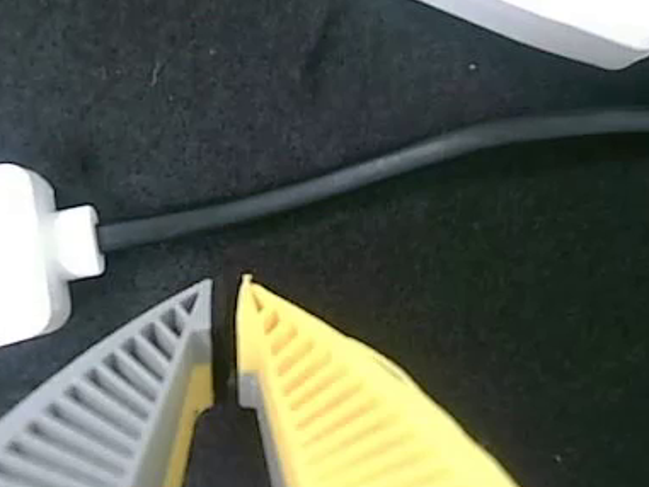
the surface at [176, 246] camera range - 0.132 metres
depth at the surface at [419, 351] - 0.136 metres
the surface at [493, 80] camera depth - 0.137 metres
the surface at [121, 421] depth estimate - 0.093 metres
